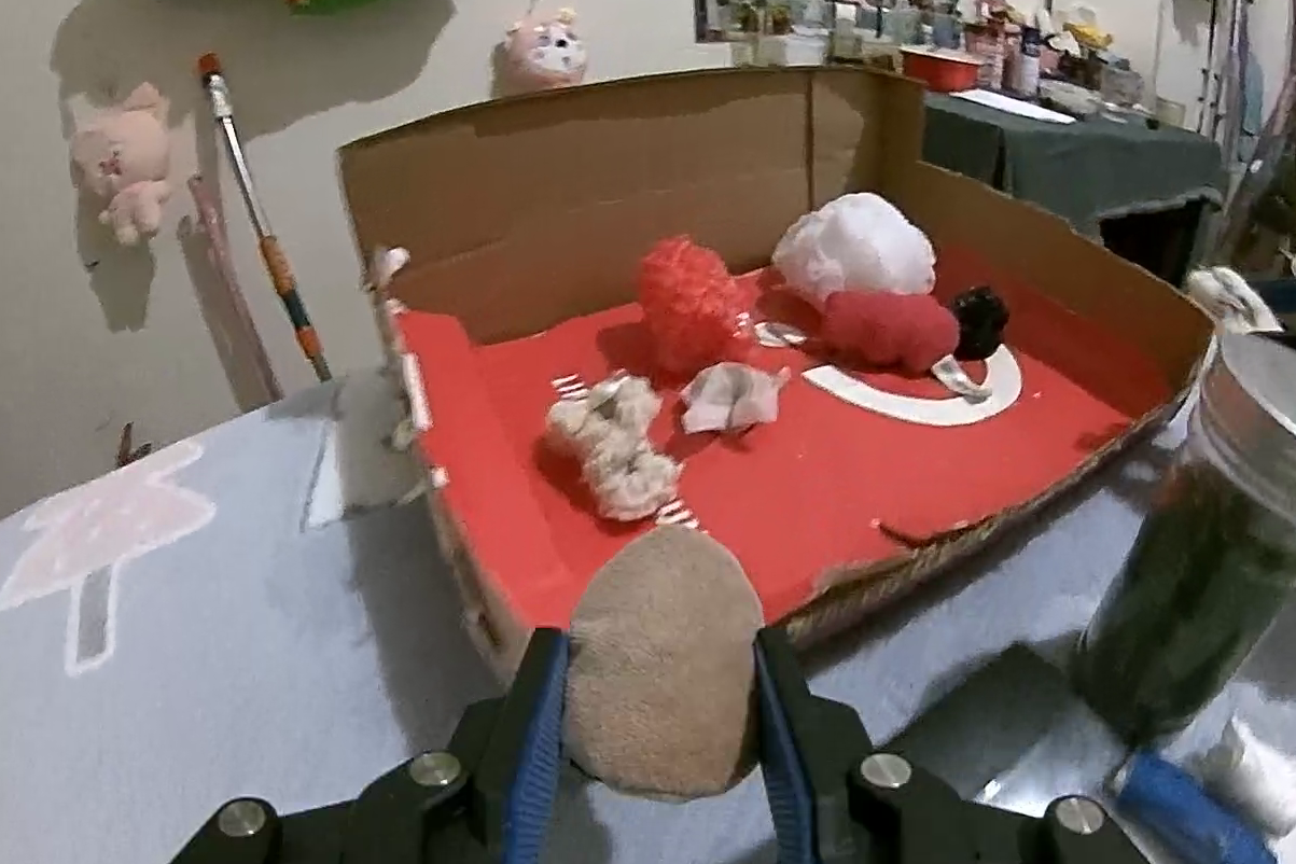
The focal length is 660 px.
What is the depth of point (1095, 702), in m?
0.176
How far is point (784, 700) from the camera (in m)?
0.095
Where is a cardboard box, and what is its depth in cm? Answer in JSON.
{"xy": [527, 210], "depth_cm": 33.1}
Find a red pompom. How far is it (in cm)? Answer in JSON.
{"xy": [695, 312], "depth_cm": 29.5}
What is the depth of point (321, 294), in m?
1.071
